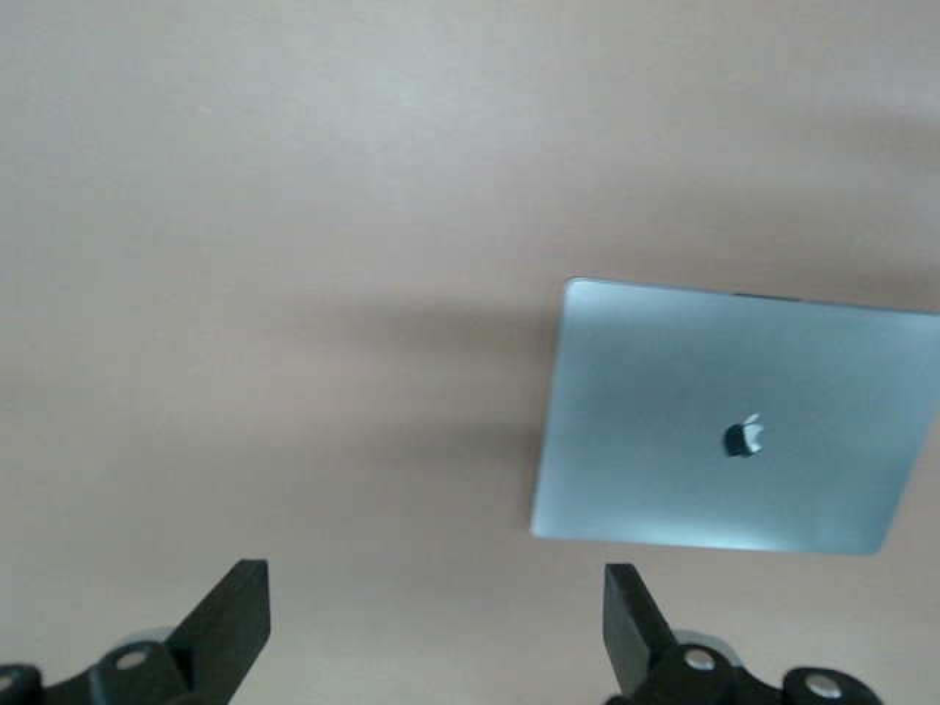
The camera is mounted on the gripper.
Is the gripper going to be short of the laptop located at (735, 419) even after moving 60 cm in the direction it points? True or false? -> false
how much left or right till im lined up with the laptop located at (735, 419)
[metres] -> right by 0.211 m
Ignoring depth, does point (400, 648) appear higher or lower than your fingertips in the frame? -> lower
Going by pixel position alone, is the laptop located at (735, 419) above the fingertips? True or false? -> true
